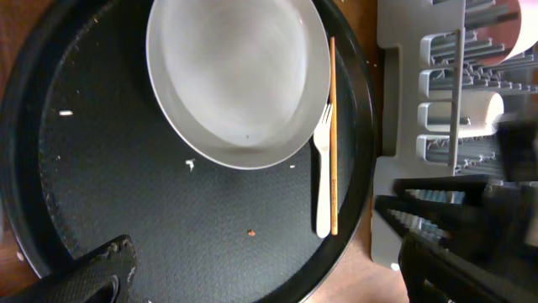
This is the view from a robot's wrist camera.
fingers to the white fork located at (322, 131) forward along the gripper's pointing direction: 22.6 centimetres.
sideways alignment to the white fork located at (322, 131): Right by 6.2 centimetres.
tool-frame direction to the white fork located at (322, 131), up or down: Down.
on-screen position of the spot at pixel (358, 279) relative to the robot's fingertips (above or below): Below.
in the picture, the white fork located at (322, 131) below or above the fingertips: Above.
